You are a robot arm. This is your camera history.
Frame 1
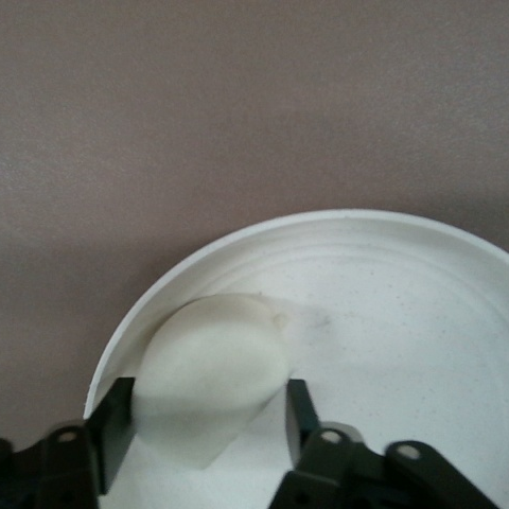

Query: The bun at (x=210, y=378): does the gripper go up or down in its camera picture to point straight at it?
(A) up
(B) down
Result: (A) up
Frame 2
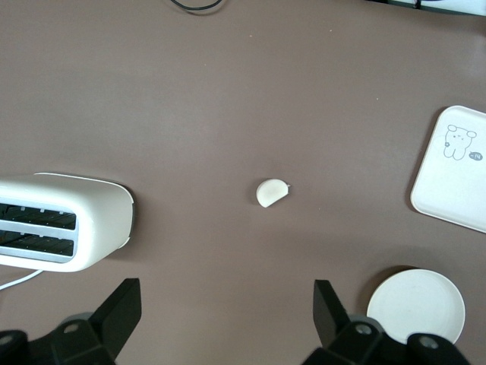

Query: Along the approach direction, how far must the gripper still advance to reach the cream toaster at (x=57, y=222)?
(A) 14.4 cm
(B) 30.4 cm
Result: (B) 30.4 cm
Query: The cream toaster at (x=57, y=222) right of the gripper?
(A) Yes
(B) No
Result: (B) No
